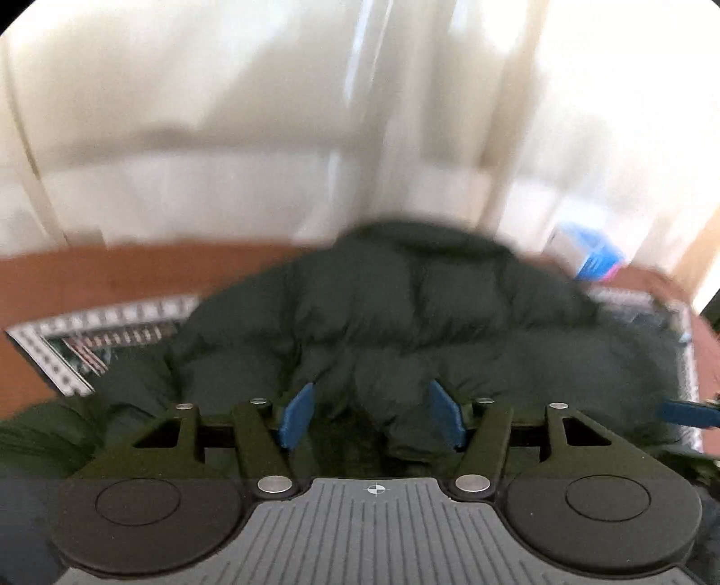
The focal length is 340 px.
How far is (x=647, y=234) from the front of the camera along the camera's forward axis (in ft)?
1.840

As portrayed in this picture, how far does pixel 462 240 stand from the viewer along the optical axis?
0.328 meters

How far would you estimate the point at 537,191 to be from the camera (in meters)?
0.439

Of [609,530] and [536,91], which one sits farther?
[536,91]

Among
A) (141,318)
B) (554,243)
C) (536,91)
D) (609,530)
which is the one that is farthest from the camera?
(554,243)

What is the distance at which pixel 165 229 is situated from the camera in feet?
1.142

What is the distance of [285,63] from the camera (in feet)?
0.820

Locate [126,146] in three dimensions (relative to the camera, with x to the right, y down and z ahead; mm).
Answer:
(-264, -178, 256)

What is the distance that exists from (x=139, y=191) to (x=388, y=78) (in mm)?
302

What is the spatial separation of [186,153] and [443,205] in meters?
0.323

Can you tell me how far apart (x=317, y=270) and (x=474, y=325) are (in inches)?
5.79

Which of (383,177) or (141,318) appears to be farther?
(383,177)

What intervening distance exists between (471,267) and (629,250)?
0.559 m

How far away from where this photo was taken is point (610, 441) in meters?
0.064

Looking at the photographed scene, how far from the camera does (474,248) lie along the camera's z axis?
0.330 m

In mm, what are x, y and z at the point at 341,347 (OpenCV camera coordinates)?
(-24, 27, 257)

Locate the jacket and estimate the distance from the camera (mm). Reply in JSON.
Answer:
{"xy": [428, 315], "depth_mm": 286}

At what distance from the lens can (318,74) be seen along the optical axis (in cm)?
26.7
